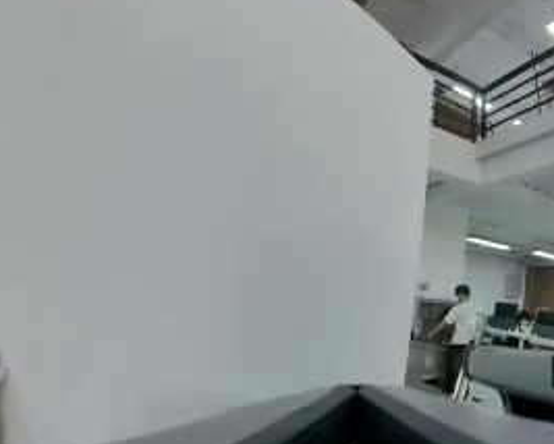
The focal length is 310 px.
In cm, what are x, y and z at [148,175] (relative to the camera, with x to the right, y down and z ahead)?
(-35.6, -12.8, 87.0)

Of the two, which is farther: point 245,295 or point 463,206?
point 463,206

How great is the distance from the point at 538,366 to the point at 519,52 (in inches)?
271.49

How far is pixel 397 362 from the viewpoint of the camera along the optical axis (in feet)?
3.044

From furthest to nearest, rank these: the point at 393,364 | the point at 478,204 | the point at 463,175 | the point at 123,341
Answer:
the point at 478,204, the point at 463,175, the point at 393,364, the point at 123,341

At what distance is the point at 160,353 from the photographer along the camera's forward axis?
815mm

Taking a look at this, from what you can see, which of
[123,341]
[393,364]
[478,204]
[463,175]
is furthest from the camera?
[478,204]

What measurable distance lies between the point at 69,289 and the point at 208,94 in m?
0.663

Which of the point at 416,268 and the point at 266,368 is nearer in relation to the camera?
the point at 266,368

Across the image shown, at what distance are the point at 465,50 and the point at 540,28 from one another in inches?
57.43

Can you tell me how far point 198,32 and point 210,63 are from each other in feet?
0.413

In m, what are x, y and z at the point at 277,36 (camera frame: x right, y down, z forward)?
(-0.022, -0.624, 0.993)

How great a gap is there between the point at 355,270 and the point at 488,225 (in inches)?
187.15

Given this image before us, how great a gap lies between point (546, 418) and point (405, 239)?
90.4 cm

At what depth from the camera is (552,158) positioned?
199.8 centimetres

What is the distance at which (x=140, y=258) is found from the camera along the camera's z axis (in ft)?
2.754

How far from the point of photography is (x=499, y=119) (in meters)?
3.010

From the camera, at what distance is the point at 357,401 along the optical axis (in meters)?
0.097

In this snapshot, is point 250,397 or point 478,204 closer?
point 250,397

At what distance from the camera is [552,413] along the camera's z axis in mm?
121

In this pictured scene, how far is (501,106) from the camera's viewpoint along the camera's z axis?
2899 millimetres

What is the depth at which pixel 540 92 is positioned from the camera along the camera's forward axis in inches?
96.39

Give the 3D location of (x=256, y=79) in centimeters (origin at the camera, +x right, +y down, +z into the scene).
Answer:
(-7.6, -44.4, 96.0)
